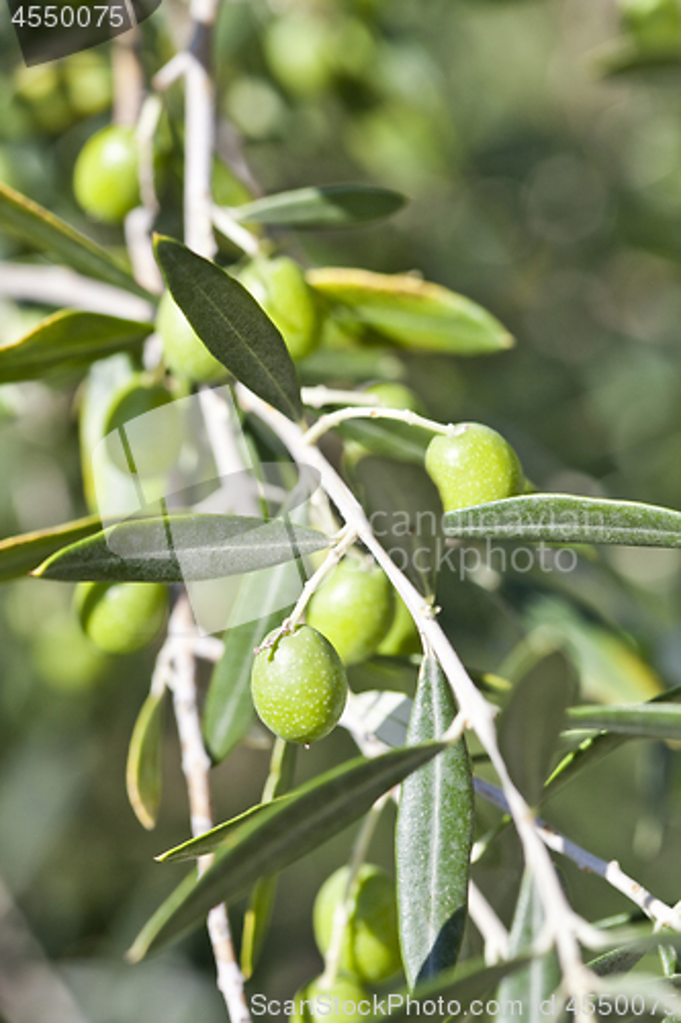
<question>Is the green leaf at column 432, row 837's width under 3 cm? True or false?</question>
<answer>True.</answer>
<question>Tell me how wide the olive leaf at column 183, row 549 is. Measure in cm.</question>
<answer>1.1 cm.</answer>
<question>How long do you think the green leaf at column 432, row 837 is? Measure in cm.</question>
<answer>5.4 cm.</answer>
<question>how long the olive leaf at column 183, row 549 in real life
Measure in cm.</question>
<answer>5.1 cm.</answer>
<question>what depth is the olive stem at column 463, row 692 at
Measure in cm.</question>
<answer>22.4 cm.</answer>
<question>Give your best guess for how wide the olive stem at column 463, row 692 is. Measure in cm.</question>
<answer>0.3 cm.</answer>
<question>Looking at the picture, what's the actual width of the unripe olive at column 299, row 686? Measure in cm.</question>
<answer>1.6 cm.</answer>
